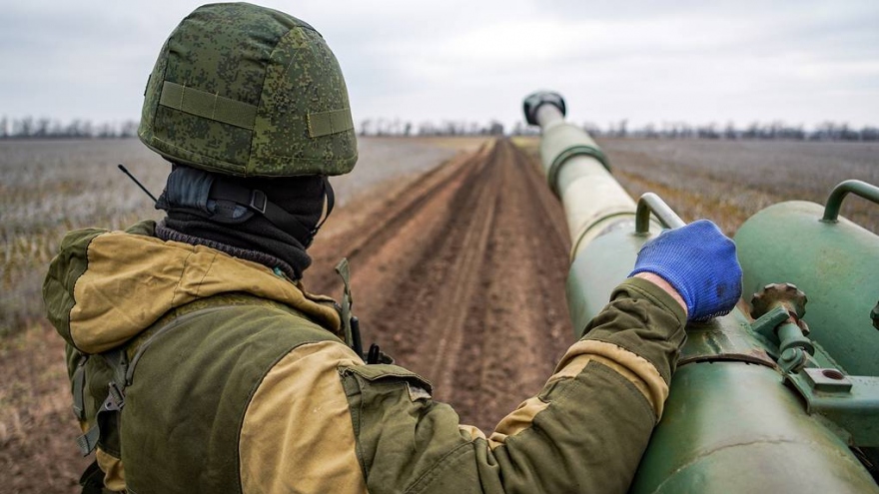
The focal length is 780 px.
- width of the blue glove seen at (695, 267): 11.4 cm
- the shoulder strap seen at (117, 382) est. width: 5.5 cm
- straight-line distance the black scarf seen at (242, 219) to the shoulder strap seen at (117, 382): 22.5 cm
